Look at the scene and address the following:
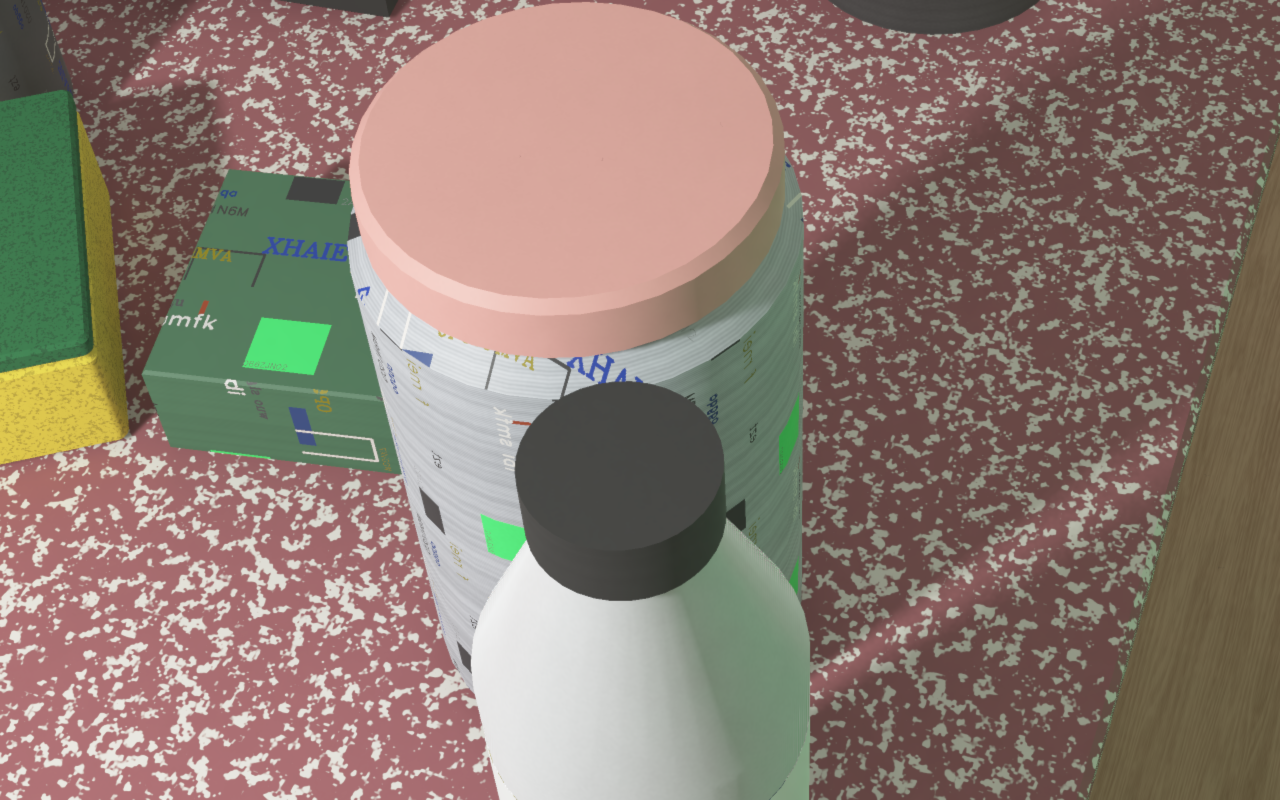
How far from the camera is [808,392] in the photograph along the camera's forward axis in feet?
1.68

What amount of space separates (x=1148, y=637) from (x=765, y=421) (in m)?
1.13

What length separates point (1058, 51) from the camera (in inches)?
22.98

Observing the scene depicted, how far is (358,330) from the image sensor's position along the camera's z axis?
1.621 ft

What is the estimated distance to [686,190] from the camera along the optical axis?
13.81 inches

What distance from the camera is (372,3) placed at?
60.4cm

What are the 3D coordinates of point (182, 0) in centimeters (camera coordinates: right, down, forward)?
(-13.8, -12.0, 61.9)

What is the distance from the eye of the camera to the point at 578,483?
0.29 meters

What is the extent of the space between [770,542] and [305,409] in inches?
5.20

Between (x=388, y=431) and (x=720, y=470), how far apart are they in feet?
0.69

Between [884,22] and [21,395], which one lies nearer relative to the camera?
[21,395]

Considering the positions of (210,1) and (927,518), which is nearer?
(927,518)

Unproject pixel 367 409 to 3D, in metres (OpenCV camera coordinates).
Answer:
(-0.064, 0.002, 0.485)

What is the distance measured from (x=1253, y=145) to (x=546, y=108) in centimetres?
26.5

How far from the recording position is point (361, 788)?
0.45m

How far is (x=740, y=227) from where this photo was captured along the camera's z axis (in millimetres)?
346

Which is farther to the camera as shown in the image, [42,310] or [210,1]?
[210,1]
